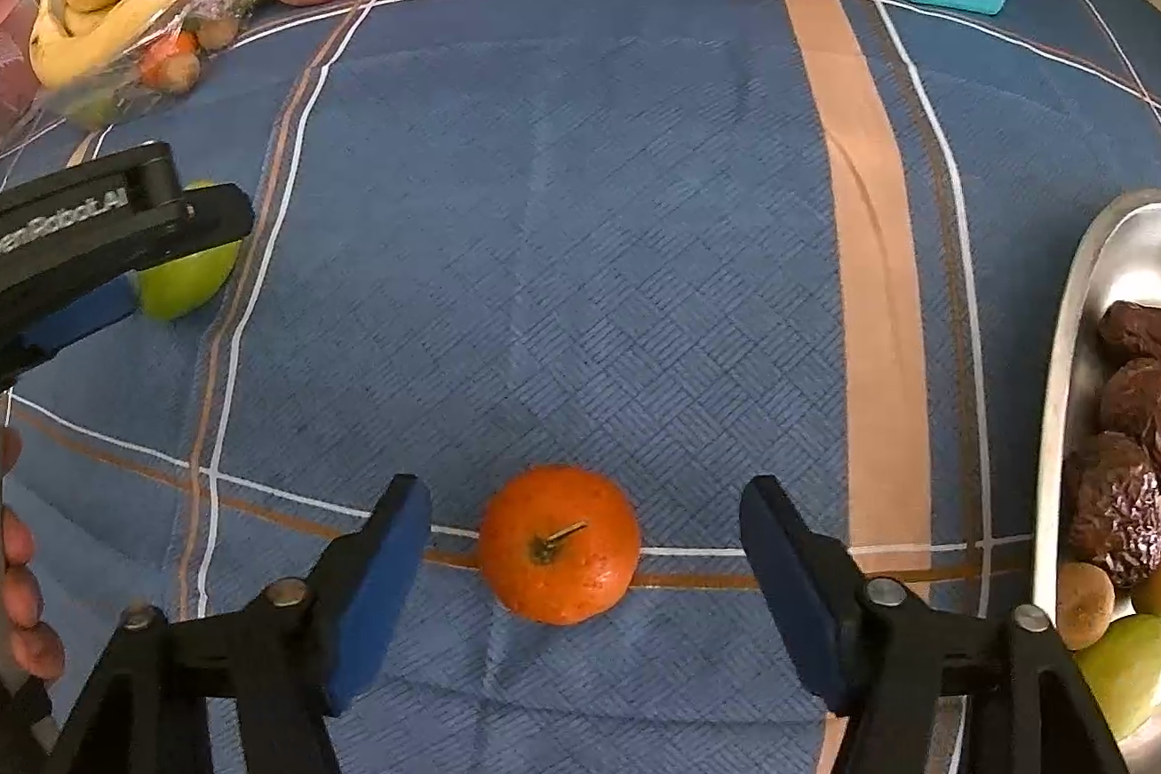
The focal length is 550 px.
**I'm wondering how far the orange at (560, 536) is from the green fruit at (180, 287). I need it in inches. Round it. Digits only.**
6

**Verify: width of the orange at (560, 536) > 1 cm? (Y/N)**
Y

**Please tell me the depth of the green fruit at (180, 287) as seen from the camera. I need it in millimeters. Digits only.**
148

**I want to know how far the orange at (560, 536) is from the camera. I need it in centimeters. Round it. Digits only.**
10

